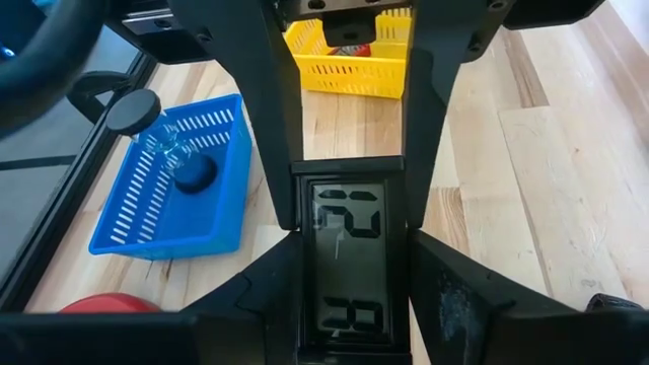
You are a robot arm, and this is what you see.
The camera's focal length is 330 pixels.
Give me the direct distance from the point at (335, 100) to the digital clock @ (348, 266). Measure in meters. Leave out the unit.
0.289

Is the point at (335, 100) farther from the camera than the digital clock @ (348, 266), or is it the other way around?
point at (335, 100)

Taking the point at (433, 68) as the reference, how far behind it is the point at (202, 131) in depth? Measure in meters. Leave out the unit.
0.252

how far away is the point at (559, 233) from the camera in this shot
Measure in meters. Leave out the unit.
0.231

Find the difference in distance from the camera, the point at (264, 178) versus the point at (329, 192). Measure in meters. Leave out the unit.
0.225

